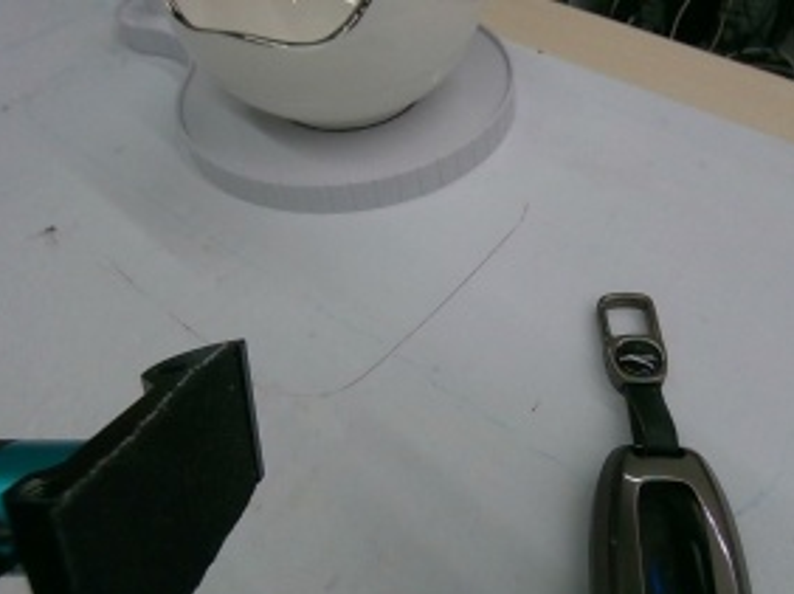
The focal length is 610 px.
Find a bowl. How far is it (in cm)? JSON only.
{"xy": [330, 63], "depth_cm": 22.6}
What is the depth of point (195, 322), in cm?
23.3
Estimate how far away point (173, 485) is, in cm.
7.1
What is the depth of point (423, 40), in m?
0.238
